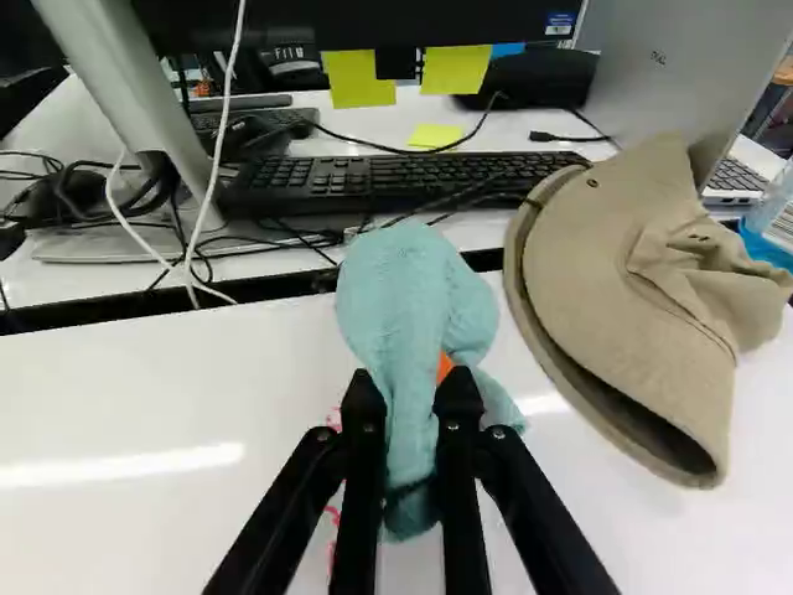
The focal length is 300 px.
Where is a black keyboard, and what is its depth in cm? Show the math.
Location: (274, 185)
Opposite edges: (228, 187), (543, 177)
Apparent size = √((543 − 228)² + (187 − 177)²) = 315 px
Actual size ≈ 33.8 cm
Distance = focal length × actual size / apparent size = 300 × 33.8 / 315 = 32.2 cm
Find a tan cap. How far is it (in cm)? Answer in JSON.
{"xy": [637, 298], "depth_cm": 22.1}
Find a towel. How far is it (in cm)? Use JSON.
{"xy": [411, 303], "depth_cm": 13.1}
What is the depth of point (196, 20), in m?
0.241
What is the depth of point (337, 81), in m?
0.318
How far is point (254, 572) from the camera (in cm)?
7.9
